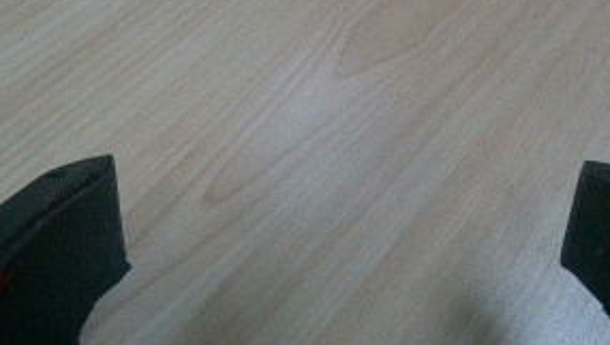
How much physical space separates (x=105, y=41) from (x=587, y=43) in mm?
167

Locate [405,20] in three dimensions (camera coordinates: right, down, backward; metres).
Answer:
(0.036, -0.054, -0.164)

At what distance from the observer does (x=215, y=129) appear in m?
0.144

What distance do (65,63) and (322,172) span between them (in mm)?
100

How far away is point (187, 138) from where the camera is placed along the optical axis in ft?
0.467

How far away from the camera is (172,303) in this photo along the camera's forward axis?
0.386 feet

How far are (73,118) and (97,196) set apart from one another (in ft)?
0.267

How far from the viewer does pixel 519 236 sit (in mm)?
123

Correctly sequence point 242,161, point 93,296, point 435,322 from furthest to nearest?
point 242,161 → point 435,322 → point 93,296

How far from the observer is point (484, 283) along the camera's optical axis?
11.8cm

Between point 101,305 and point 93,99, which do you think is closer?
point 101,305

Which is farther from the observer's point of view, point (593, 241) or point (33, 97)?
point (33, 97)

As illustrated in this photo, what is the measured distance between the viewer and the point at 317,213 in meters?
0.129

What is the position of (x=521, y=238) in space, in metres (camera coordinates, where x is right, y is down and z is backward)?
(0.057, 0.017, -0.123)

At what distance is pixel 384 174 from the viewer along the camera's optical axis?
13.4cm

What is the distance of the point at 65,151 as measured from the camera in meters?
0.142

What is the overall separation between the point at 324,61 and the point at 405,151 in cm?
4.3

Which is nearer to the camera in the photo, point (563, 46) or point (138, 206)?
point (138, 206)

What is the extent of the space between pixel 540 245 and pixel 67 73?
0.513 ft

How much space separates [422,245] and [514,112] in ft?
0.178

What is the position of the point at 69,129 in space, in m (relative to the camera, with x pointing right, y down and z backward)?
(-0.075, -0.014, -0.145)

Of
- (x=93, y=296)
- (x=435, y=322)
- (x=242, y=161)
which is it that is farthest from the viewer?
(x=242, y=161)

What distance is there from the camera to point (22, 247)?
0.202ft
